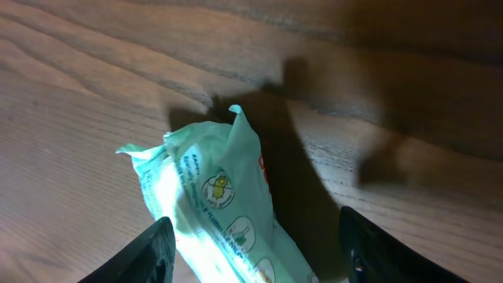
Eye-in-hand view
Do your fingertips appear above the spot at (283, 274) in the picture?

yes

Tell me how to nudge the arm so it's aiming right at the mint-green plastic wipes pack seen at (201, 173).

left: 1.7cm, up: 2.2cm

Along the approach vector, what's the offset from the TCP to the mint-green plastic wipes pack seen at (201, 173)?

0.7cm

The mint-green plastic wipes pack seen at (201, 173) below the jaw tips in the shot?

no

